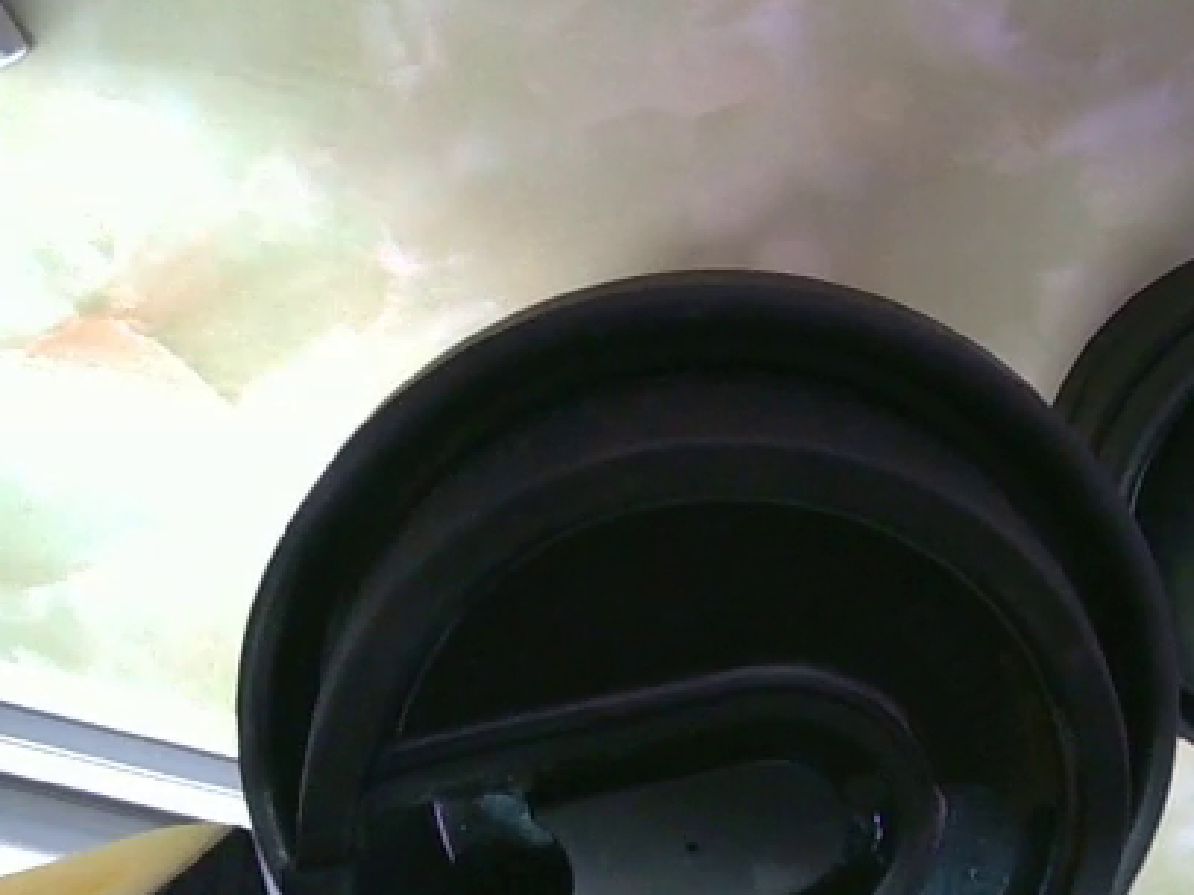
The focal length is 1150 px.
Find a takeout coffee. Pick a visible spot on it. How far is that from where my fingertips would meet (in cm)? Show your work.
Where the fingertips would meet: at (760, 866), depth ≈ 9.3 cm
Takeout coffee: at (699, 682), depth ≈ 9.2 cm
Forward = object depth - fingertip depth = 9.2 - 9.3 = -0.1 cm
Right of the fingertips ≈ -0.5 cm
Down from the fingertips ≈ -1.5 cm
Total distance = sqrt(forward^2 + right^2 + down^2) = sqrt((-0.1)^2 + (-0.5)^2 + (-1.5)^2) = 1.6 cm
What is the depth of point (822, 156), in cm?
20.2
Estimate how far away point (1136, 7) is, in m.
0.197
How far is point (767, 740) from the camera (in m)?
0.094
